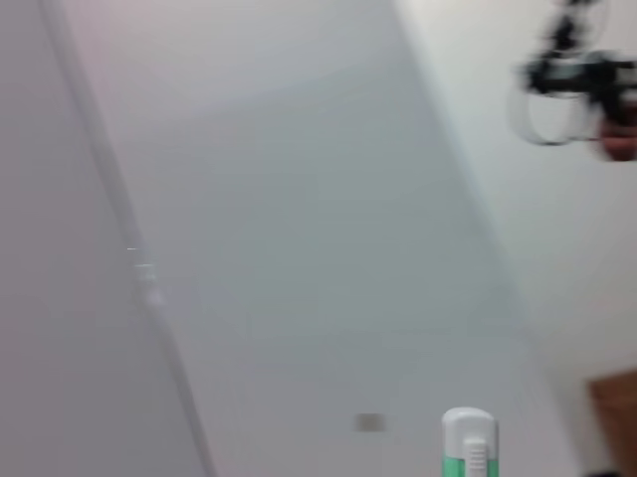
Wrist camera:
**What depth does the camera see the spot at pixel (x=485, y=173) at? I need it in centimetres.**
174.2 centimeters.

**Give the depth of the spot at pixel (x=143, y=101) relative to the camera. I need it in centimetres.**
75.2 centimeters.

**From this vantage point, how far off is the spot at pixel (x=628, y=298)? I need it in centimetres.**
169.0 centimeters.

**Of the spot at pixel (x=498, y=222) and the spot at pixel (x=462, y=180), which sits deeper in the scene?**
The spot at pixel (x=498, y=222).

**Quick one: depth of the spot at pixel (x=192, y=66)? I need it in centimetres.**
74.5 centimeters.

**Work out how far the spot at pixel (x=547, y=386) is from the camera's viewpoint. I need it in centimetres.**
66.0 centimeters.

